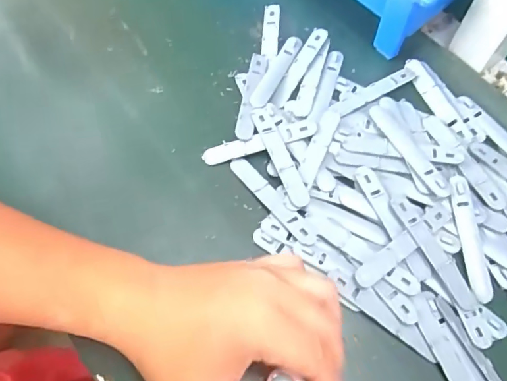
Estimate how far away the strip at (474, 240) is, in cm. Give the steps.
Edge pixels: (455, 175), (485, 304)
Actual size: about 10.0 cm
Apparent size = sqrt((485 - 455)^2 + (304 - 175)^2) = 132 px
Focal length: about 460 px
Depth = focal length * actual size / apparent size = 460 * 10.0 / 132 = 34.8 cm
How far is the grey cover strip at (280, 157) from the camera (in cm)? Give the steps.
Edge pixels: (257, 108), (304, 207)
Actual size: about 8.9 cm
Apparent size = sqrt((304 - 257)^2 + (207 - 108)^2) = 110 px
Depth = focal length * actual size / apparent size = 460 * 8.9 / 110 = 37.2 cm
